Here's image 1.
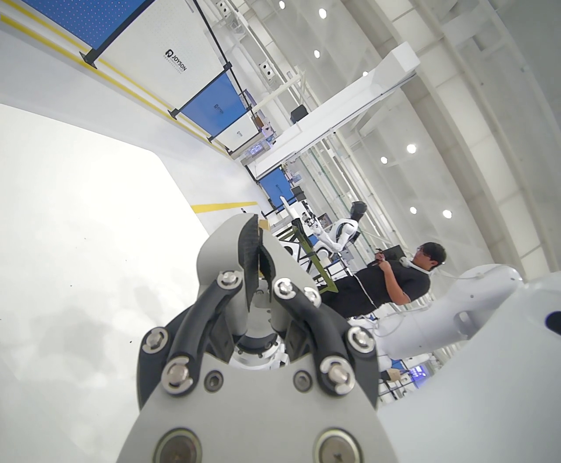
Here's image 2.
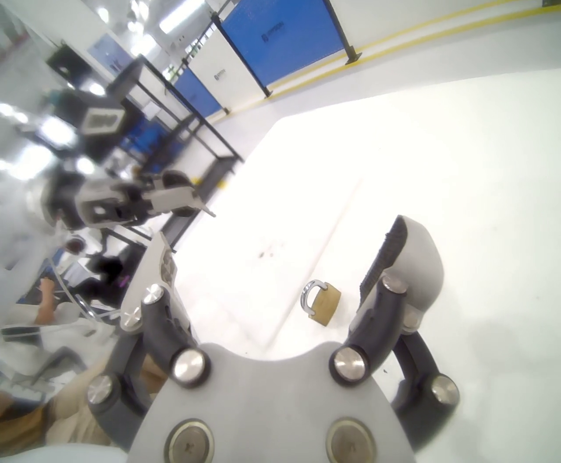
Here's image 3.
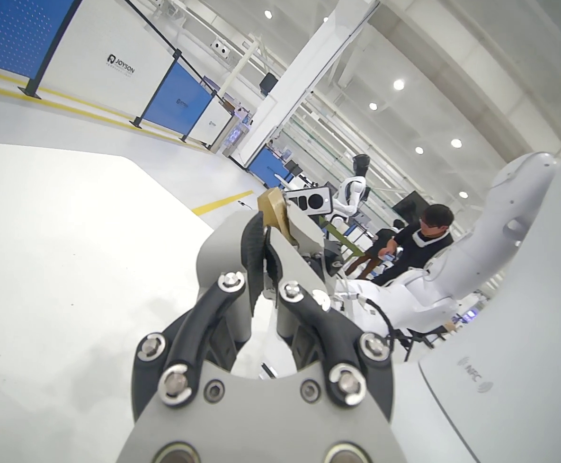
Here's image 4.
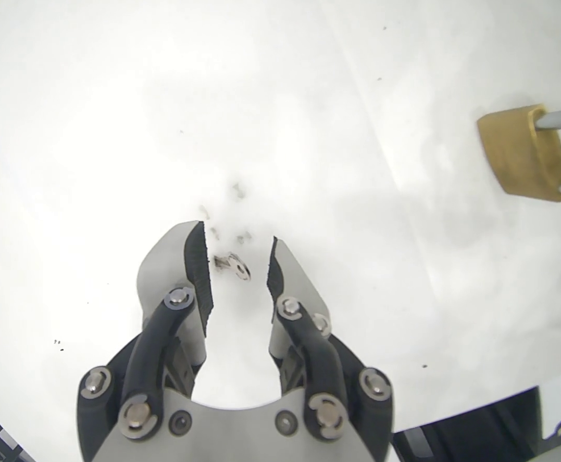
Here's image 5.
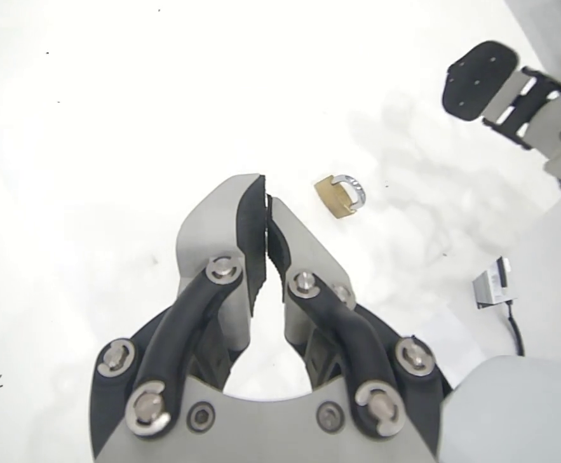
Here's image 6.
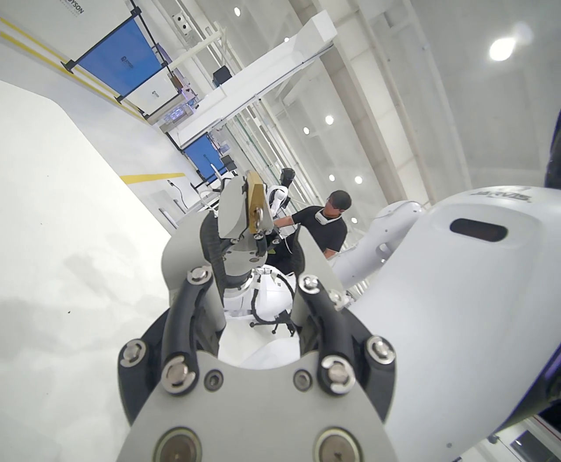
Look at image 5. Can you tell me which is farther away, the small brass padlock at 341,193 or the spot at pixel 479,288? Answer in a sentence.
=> The spot at pixel 479,288 lies farther out.
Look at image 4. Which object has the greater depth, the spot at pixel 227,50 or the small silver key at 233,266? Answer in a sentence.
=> The small silver key at 233,266 is the farther one.
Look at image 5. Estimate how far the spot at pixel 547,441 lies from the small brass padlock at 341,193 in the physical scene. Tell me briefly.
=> Straight line: 0.27 m.
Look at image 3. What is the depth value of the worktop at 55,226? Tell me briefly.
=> Maybe 0.30 m.
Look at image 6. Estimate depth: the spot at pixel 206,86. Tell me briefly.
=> Close to 5.68 m.
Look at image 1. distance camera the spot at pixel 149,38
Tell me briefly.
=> 1.98 m.
